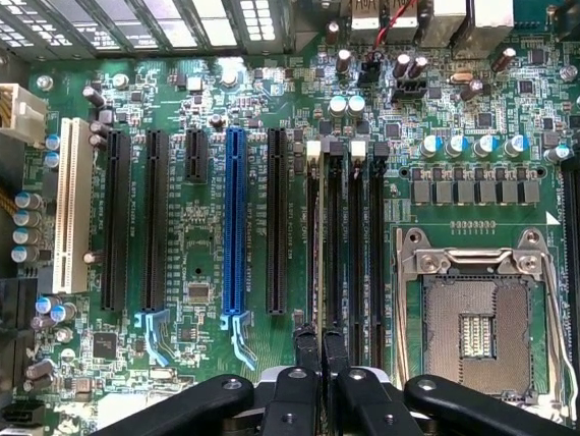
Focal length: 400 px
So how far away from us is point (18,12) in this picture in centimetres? 17.7
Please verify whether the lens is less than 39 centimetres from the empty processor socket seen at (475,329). Yes.
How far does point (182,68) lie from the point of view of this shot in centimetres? 21.2
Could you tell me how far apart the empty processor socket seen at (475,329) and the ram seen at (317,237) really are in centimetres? 8.7
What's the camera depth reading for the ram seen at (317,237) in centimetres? 19.6
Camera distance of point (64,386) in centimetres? 19.7
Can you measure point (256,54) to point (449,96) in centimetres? 10.1
